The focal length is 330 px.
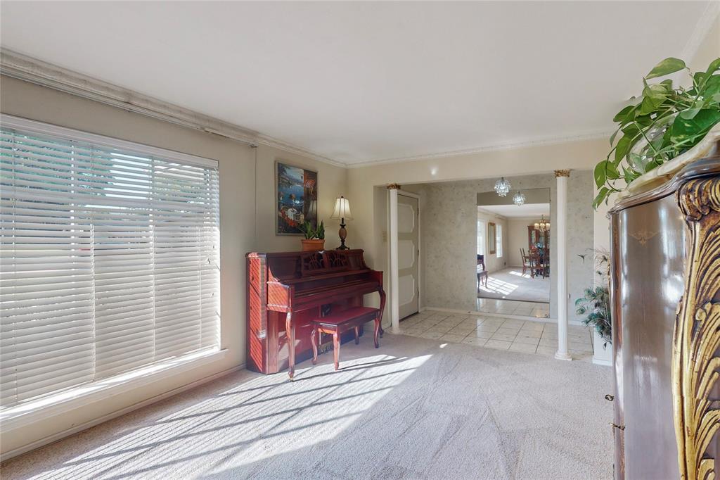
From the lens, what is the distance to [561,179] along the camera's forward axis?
363cm

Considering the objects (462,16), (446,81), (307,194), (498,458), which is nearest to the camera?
(462,16)

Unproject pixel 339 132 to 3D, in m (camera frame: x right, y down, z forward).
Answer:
(-0.21, -1.10, 3.42)

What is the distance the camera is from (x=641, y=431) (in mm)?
732

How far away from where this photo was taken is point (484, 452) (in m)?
2.01

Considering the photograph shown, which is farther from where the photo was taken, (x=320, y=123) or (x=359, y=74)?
(x=320, y=123)

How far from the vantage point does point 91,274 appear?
2.32 meters

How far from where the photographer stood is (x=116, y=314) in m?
2.44

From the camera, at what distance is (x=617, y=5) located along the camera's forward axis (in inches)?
61.3

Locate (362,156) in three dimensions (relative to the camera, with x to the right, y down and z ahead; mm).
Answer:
(33, -1108, 4438)

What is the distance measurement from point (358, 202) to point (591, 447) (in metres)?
3.58

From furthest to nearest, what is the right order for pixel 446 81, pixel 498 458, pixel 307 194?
pixel 307 194 → pixel 446 81 → pixel 498 458

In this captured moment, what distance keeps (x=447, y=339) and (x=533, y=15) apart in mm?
3565

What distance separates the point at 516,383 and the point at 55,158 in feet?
12.8

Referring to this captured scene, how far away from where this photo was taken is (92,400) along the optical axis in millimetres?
2279

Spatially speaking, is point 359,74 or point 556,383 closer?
point 359,74

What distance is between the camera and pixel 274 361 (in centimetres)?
324

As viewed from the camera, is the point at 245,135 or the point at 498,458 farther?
the point at 245,135

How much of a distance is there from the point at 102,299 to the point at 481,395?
2960 millimetres

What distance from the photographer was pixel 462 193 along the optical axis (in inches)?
232

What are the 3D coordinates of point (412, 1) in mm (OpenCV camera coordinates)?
(238, -1084, 1516)

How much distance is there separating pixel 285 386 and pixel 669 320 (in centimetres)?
289

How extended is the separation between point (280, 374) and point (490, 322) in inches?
134
